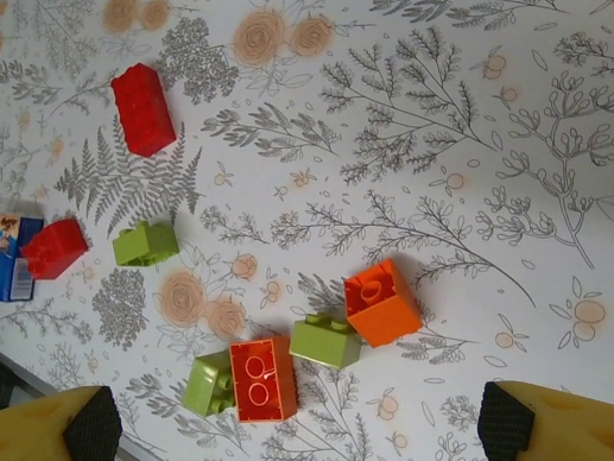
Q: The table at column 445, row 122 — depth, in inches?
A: 10.6 inches
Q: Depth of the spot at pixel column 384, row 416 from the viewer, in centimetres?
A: 26.7 centimetres
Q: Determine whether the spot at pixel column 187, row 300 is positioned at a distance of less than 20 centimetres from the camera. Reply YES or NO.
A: NO
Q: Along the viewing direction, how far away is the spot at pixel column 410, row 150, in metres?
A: 0.275 metres
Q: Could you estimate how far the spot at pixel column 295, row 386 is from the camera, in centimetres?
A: 29.0 centimetres
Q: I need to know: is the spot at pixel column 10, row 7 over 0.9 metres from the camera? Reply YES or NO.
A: NO
